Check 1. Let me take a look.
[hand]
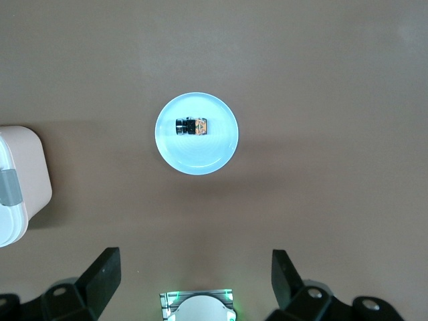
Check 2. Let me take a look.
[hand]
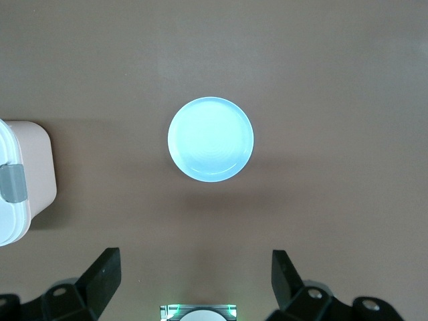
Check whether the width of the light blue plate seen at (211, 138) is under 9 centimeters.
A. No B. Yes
A.
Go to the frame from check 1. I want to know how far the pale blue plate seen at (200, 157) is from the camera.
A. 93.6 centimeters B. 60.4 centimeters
B.
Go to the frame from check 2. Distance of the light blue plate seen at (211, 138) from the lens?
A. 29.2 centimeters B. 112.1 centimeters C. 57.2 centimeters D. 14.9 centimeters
C.
